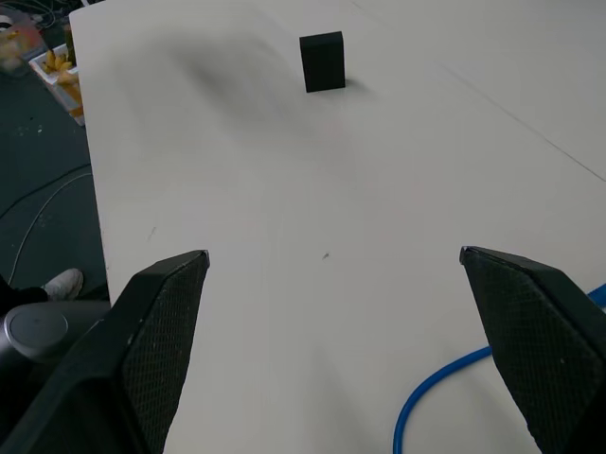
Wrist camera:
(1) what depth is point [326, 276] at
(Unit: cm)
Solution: 25.8 centimeters
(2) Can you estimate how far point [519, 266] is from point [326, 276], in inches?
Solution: 7.3 inches
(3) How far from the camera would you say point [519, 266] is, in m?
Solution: 0.078 meters
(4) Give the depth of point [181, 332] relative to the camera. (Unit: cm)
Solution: 7.8 centimeters
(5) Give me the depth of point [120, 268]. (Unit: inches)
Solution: 12.7 inches
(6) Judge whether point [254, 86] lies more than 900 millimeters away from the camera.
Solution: No
